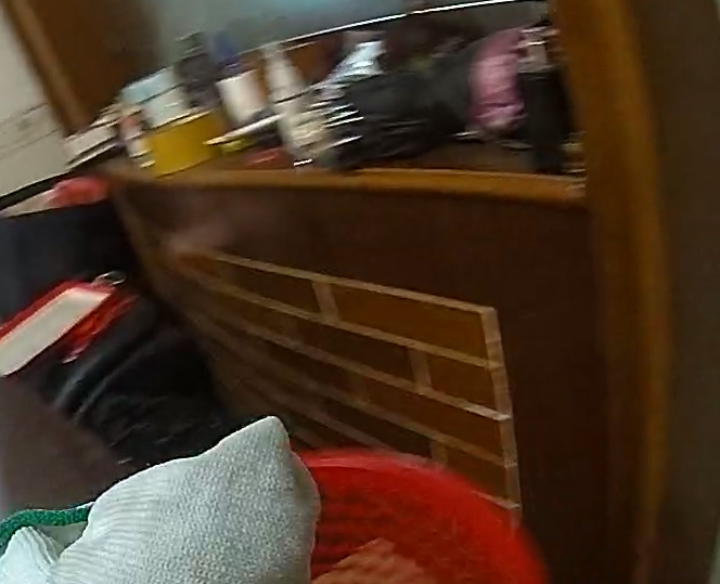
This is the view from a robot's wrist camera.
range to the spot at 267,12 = 82 centimetres.
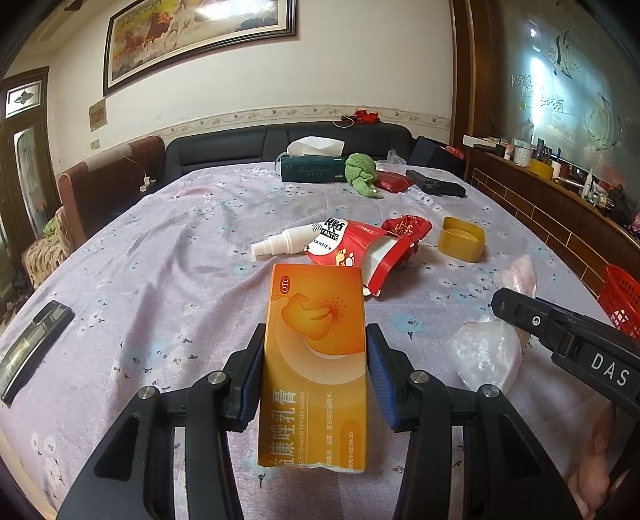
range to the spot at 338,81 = 140 centimetres.
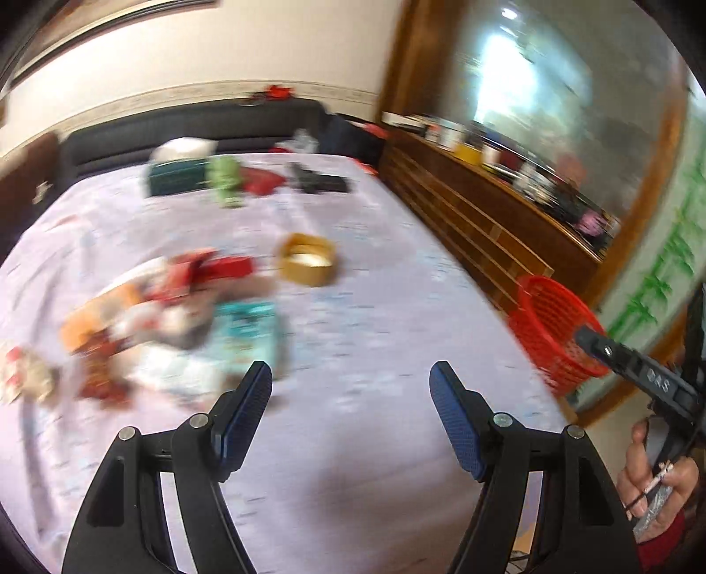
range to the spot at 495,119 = 177 centimetres.
